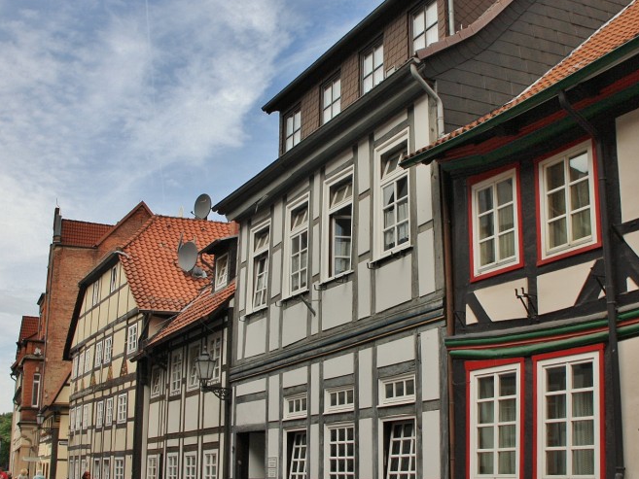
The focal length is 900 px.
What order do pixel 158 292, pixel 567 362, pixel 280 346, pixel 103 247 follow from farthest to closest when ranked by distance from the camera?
1. pixel 103 247
2. pixel 158 292
3. pixel 280 346
4. pixel 567 362

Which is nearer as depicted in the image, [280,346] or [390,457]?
[390,457]

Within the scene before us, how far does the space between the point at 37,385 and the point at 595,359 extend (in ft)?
186

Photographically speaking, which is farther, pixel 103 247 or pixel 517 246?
pixel 103 247

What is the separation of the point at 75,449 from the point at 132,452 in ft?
34.7

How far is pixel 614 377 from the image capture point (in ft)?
30.4

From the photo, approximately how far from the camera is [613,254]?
968 centimetres

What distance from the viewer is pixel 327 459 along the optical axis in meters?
15.2

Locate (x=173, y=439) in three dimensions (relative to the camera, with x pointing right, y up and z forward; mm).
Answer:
(-4125, -5673, 25436)

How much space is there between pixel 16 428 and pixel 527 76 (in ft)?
206

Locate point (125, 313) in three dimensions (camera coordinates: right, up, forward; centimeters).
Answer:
(-673, -258, 3146)

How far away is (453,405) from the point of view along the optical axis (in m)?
11.9

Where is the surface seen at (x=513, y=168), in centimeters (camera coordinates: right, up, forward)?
(247, 91, 1139)

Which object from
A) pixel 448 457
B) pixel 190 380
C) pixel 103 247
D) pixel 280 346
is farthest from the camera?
pixel 103 247

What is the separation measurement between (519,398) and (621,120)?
3463 millimetres

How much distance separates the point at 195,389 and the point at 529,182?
15.0m

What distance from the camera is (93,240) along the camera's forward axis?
56.7 m

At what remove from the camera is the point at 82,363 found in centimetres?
3893

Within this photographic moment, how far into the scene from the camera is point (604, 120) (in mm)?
10036

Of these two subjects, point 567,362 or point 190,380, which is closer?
point 567,362

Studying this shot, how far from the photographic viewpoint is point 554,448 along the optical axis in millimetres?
9990

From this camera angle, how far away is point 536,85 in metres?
12.8

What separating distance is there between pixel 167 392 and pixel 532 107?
61.4 feet
